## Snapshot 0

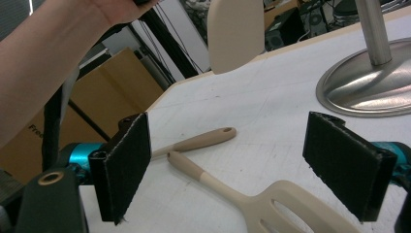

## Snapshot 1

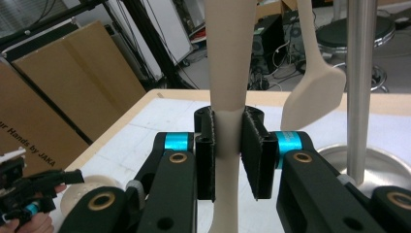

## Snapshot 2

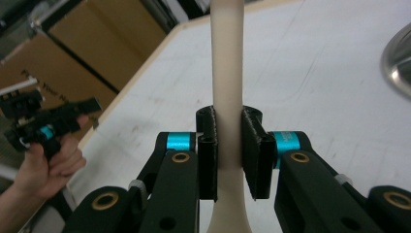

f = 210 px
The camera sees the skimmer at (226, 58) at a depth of 8 centimetres.
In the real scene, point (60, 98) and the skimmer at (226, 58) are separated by 201 centimetres, point to point.
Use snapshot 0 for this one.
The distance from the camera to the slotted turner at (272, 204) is 17 centimetres.
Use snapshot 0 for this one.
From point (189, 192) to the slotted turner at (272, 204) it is 14 centimetres.
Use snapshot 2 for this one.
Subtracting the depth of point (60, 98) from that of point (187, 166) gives -164 centimetres.
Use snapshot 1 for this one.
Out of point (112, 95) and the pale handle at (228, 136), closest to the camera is the pale handle at (228, 136).
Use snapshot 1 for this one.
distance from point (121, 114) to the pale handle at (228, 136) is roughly 223 centimetres
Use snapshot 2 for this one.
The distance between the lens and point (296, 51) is 30 centimetres.
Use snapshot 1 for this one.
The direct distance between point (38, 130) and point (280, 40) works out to 208 centimetres.
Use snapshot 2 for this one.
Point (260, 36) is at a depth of 38 centimetres.
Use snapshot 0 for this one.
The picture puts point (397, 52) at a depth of 25 centimetres.
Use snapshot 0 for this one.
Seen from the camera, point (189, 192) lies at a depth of 28 centimetres.
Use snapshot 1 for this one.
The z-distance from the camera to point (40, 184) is 36 centimetres.
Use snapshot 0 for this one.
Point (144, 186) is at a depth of 36 centimetres.
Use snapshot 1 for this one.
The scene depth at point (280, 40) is 171 centimetres.
